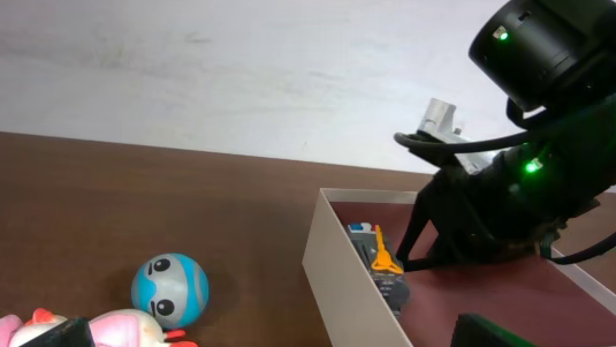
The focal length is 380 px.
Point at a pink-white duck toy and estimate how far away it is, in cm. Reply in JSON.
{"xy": [129, 336], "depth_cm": 23.4}
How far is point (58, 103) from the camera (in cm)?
55.7
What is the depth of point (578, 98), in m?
0.228
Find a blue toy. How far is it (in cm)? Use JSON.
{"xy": [169, 292], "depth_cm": 27.0}
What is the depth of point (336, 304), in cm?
31.2
